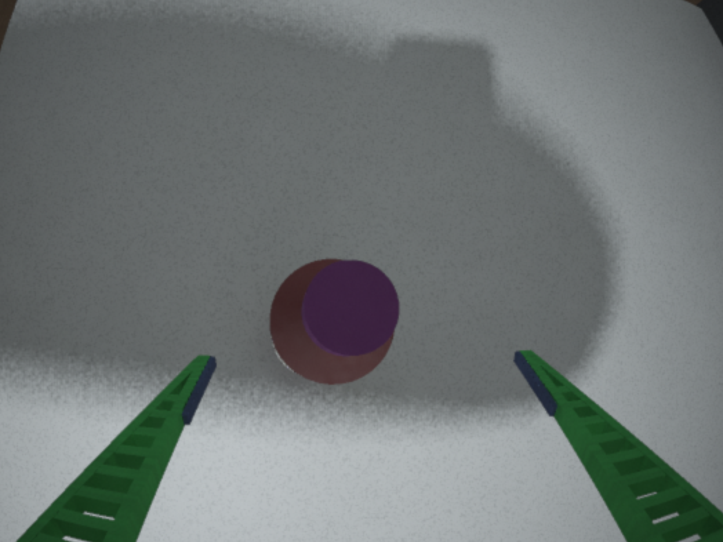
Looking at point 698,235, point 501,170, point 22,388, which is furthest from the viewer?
point 698,235

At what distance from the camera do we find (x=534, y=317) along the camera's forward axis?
0.311 metres

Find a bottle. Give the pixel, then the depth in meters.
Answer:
(335,319), 0.133 meters

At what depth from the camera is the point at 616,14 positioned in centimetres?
42.7

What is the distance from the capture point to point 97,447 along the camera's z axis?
0.765ft

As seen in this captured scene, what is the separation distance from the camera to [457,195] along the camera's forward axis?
318 mm

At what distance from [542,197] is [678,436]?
26.4 cm

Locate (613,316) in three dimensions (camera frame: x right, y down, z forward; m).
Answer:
(0.212, 0.038, 0.327)

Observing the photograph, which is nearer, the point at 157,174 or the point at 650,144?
the point at 157,174

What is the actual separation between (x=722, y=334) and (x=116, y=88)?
0.618 metres

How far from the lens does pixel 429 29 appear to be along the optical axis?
0.351m

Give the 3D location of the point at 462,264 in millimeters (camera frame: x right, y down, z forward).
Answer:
(72, -5, 308)

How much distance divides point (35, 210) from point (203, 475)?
22.2cm

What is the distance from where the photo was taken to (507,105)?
348 mm

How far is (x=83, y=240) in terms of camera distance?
0.258m

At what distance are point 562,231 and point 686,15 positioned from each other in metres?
0.545

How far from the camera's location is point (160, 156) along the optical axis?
281 mm

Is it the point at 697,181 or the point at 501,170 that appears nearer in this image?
the point at 501,170
